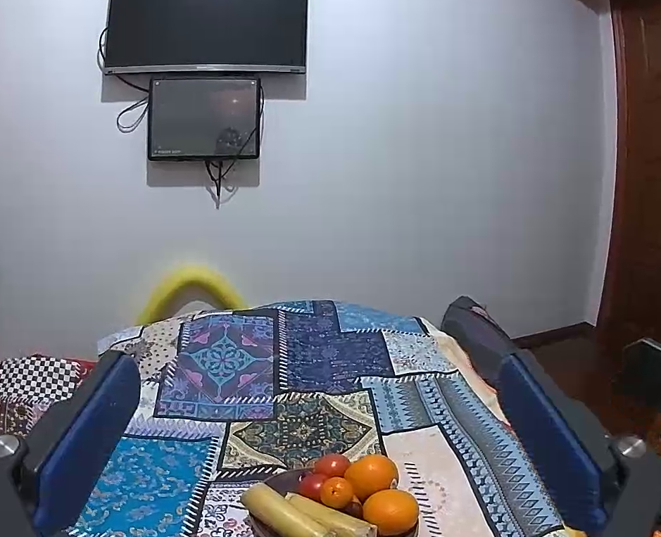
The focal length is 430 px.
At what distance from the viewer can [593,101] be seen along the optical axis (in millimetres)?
1904

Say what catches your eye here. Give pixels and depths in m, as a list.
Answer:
- small tangerine [337, 493]: 0.435 m
- TV [205, 20]: 1.283 m
- small screen [205, 118]: 1.371 m

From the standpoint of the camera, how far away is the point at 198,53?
1309 millimetres

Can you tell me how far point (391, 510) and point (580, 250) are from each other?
2165 mm

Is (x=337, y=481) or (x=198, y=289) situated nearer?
(x=337, y=481)

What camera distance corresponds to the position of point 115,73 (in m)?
1.253

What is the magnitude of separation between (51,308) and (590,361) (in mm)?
2549

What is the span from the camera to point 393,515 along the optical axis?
1.375 ft

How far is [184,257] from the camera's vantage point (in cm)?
155.3

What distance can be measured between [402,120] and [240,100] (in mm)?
652

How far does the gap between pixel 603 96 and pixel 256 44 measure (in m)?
1.880

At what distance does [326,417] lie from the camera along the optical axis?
0.667 meters

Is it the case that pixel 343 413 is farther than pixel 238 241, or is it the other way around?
pixel 238 241

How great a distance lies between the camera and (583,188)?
2009 millimetres

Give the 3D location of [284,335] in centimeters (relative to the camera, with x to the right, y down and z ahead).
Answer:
(-9.0, 13.3, 84.9)

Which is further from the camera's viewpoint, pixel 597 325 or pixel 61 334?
pixel 597 325

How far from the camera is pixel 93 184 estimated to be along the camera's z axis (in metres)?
1.389

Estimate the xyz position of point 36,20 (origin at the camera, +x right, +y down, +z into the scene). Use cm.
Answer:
(-111.1, -90.8, 114.8)
